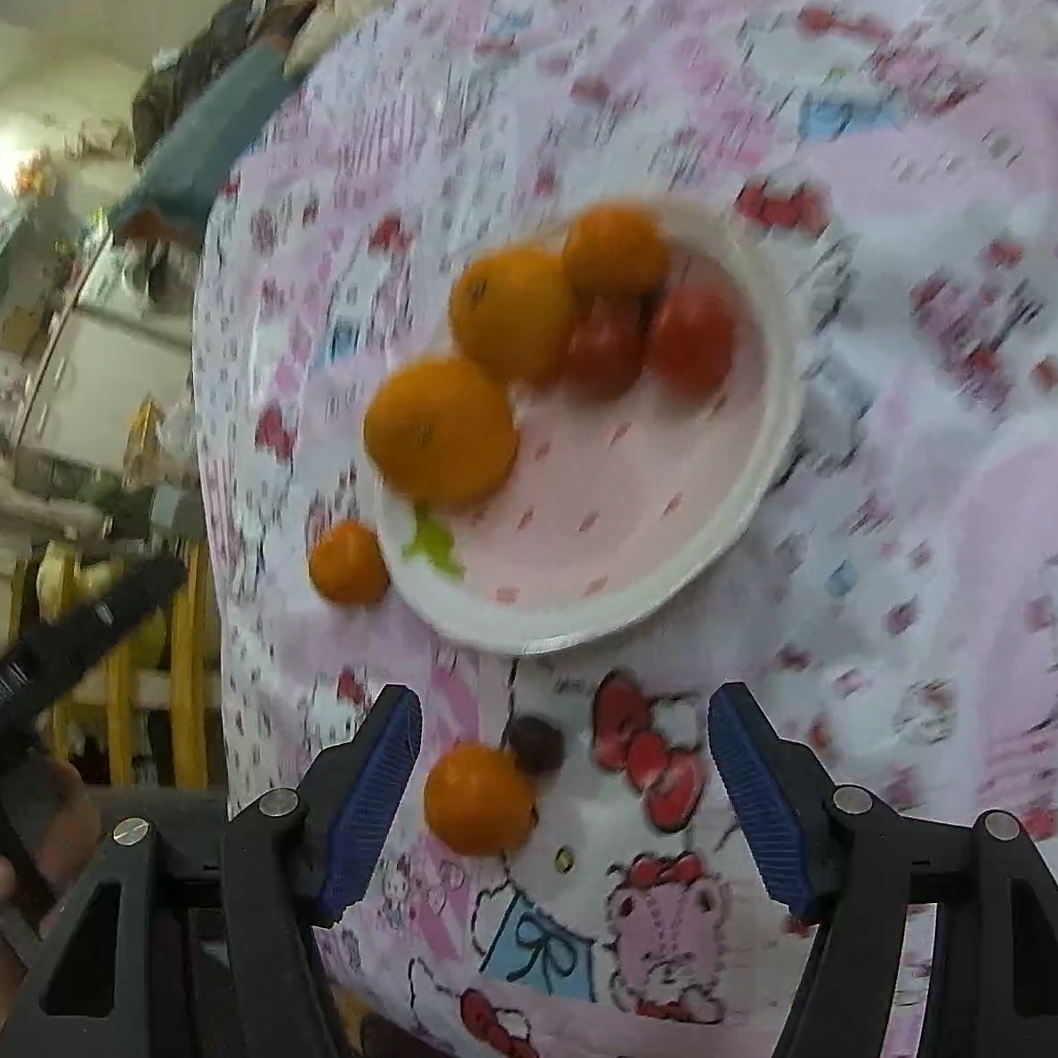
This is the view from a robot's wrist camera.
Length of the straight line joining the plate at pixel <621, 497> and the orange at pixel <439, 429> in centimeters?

7 cm

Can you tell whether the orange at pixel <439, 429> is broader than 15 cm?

nope

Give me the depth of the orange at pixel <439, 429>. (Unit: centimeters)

20 cm

